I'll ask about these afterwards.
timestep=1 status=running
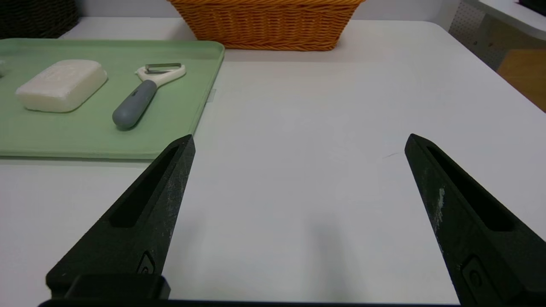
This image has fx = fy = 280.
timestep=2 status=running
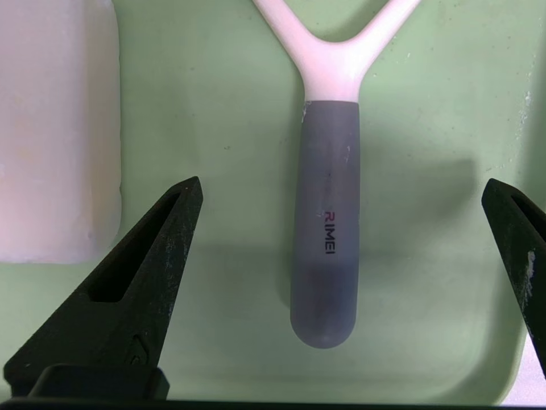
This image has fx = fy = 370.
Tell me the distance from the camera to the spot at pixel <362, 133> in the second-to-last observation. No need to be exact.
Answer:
Around 289 millimetres.
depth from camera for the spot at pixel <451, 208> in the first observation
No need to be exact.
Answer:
Around 83 millimetres.
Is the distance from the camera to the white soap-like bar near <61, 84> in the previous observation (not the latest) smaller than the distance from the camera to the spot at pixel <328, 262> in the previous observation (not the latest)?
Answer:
No.
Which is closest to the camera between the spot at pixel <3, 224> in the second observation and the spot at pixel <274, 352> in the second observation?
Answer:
The spot at pixel <3, 224> in the second observation.
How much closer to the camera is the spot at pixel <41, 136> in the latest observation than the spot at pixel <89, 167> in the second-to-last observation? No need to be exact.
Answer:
142 millimetres.
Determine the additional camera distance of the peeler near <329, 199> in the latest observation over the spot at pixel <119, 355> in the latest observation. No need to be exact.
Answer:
Around 45 millimetres.
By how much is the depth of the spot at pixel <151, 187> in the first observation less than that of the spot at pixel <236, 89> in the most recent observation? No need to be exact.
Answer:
39 millimetres.
